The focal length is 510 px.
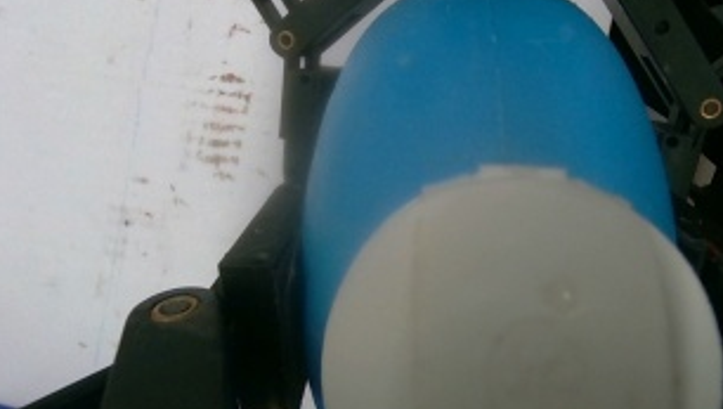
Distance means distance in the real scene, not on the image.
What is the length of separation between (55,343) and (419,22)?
1.346ft

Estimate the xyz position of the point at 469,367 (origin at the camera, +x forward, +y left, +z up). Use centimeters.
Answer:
(5.5, -1.2, -1.7)

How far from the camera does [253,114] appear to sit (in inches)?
14.05

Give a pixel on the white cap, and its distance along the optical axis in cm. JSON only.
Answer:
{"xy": [523, 322], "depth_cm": 5.5}

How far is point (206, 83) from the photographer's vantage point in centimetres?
36.1

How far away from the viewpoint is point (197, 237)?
37.1 cm

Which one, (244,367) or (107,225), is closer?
(244,367)

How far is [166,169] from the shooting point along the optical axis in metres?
0.371

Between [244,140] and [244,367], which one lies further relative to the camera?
[244,140]

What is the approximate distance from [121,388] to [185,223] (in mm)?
325

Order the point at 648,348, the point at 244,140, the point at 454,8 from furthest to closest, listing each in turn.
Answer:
the point at 244,140 > the point at 454,8 > the point at 648,348

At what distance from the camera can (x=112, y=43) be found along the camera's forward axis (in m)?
0.370

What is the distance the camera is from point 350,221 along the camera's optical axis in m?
0.073

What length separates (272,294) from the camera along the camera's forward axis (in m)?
0.076

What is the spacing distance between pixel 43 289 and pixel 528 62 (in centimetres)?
41.6

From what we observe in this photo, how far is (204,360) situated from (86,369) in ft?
1.270

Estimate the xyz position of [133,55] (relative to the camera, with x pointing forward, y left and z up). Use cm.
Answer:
(36.8, 15.7, 10.4)

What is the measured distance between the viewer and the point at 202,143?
36.5 centimetres
